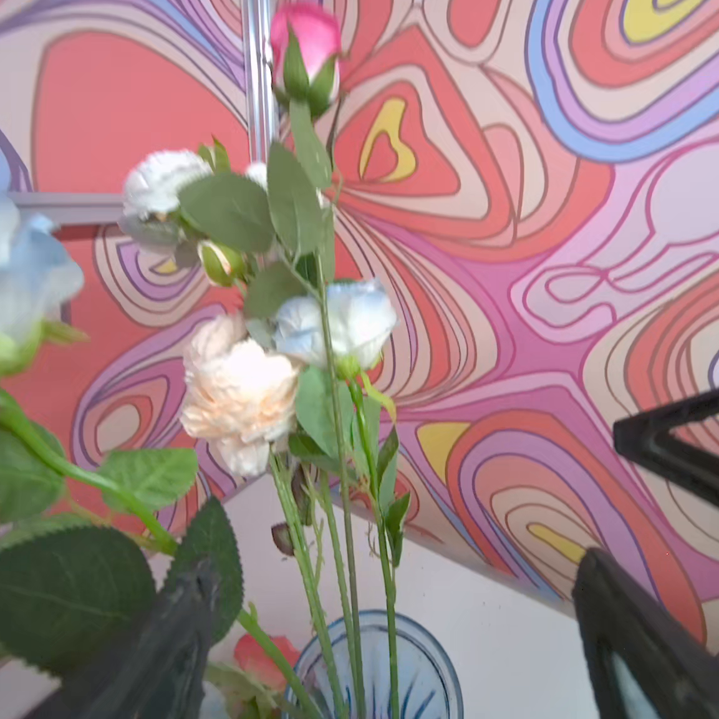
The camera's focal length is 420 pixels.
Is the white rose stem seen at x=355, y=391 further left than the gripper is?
yep

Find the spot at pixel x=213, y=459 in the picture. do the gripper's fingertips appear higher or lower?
In the picture, the gripper's fingertips appear lower than the spot at pixel x=213, y=459.

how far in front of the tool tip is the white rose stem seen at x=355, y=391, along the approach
148 mm along the approach axis.

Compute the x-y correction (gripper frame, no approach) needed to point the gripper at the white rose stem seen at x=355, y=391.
You'd move 21 mm left and 49 mm down.

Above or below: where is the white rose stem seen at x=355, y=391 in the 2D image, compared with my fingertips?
The white rose stem seen at x=355, y=391 appears above the fingertips in the 2D image.

